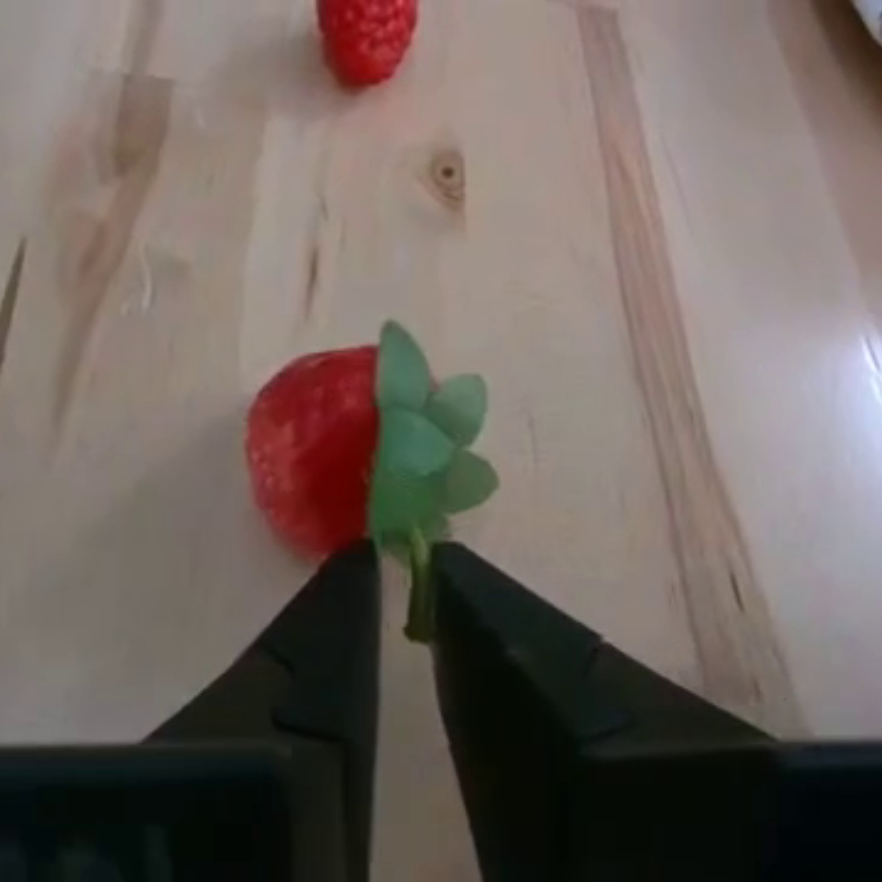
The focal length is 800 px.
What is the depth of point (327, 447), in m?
0.12
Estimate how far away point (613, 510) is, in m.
0.14
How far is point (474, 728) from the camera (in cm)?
8.8
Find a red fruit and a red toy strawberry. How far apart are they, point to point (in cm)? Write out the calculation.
Red fruit: pixel (363, 69), depth: about 18.0 cm
Red toy strawberry: pixel (363, 466), depth: about 12.0 cm
Difference in the image plane: about 8.8 cm
Depth difference = 18.0 - 12.0 = 6.0 cm
Distance = sqrt(difference in the image plane^2 + depth difference^2) = sqrt(8.8^2 + 6.0^2) = 10.7 cm
